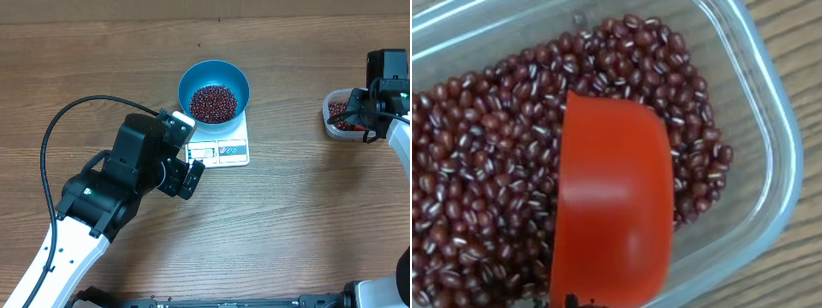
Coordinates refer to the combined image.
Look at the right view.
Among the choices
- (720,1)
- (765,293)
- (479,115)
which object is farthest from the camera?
(765,293)

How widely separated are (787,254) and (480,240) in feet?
0.483

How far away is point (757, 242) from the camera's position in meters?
0.168

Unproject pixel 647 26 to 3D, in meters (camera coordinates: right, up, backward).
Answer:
(0.012, 0.051, -0.202)

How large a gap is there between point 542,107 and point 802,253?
145 mm

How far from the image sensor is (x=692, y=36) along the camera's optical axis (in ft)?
0.653

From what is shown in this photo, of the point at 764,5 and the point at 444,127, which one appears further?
the point at 764,5

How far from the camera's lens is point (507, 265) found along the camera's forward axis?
7.46 inches

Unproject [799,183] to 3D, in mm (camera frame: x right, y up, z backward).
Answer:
(60, -10, -172)

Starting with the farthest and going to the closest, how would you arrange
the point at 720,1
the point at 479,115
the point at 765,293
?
1. the point at 765,293
2. the point at 479,115
3. the point at 720,1

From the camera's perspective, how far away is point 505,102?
198 millimetres

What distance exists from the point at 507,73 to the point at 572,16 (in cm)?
4.0

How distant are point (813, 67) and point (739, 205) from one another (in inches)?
4.24

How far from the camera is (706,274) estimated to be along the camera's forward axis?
167 millimetres

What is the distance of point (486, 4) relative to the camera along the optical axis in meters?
0.160

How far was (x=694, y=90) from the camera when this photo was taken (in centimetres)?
20.4

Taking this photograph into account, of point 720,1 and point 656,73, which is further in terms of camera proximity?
point 656,73

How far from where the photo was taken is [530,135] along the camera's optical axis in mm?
200

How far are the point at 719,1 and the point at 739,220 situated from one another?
77 mm

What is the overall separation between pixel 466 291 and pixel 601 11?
12.2 centimetres

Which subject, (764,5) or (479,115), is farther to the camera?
(764,5)

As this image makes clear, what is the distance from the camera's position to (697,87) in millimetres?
202

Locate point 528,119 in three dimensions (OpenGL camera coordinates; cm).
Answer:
(-3.6, 1.4, -20.0)
